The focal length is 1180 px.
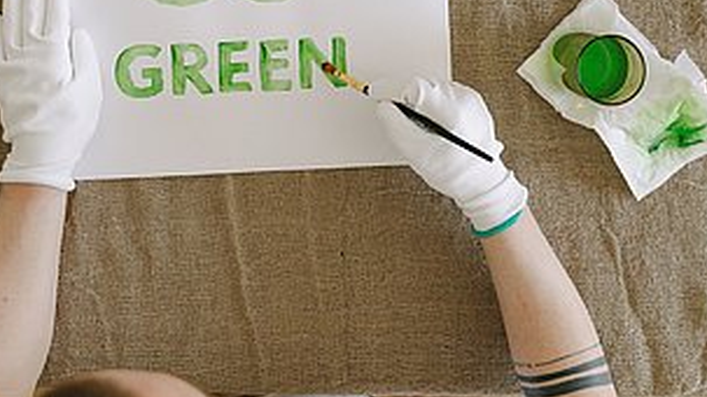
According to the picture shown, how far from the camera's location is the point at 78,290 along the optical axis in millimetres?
946

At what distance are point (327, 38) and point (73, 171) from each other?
0.23 metres

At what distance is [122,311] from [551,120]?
1.24 ft

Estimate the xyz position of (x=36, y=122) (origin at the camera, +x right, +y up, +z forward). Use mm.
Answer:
(-242, 57, 907)

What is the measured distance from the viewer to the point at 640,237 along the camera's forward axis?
95cm

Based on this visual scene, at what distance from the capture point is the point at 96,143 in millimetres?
952

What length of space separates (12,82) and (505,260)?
0.40 m

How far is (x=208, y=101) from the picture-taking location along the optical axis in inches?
37.5

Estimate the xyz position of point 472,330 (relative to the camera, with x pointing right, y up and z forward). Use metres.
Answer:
(0.10, -0.11, 0.95)

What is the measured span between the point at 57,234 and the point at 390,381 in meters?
0.29

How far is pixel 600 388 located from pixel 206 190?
0.35 metres

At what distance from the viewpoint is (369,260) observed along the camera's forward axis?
37.3 inches

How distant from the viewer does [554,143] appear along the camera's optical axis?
953mm

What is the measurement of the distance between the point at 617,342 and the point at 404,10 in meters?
0.32

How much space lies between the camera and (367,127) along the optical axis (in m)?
0.95

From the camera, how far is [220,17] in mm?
956

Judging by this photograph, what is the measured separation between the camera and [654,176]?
95 centimetres

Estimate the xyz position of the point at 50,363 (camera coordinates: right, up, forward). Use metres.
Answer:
(-0.24, -0.13, 0.94)
